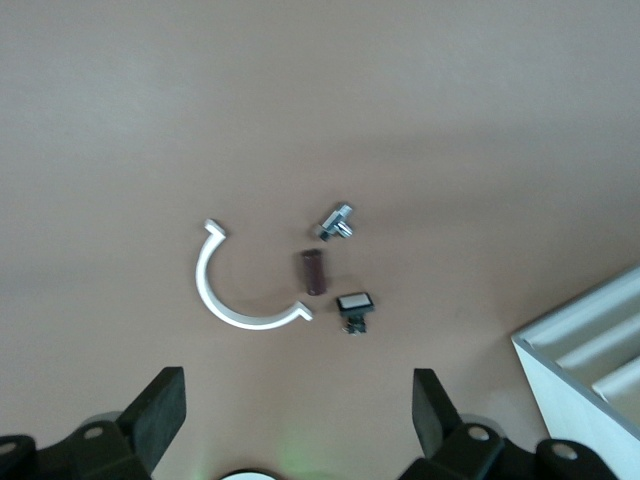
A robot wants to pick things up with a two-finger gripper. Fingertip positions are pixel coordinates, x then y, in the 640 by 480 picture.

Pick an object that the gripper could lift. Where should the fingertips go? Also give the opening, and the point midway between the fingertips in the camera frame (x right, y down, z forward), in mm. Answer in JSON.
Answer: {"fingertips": [[212, 316], [228, 301]], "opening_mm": 33, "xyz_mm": [-147, 93, 556]}

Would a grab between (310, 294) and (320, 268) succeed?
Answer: No

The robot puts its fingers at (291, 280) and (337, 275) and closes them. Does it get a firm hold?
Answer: Yes

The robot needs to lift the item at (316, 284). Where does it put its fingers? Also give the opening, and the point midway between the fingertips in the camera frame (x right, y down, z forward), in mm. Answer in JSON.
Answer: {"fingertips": [[298, 274], [329, 269]], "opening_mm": 45, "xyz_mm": [-14, 39, 561]}

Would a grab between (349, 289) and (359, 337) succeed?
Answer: Yes

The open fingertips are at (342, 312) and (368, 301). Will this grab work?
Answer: No

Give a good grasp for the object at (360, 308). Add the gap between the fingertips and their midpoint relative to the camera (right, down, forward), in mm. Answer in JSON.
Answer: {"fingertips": [[334, 315], [375, 298]], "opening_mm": 68, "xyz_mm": [48, 95, 586]}

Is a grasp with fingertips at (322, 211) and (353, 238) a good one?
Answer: Yes

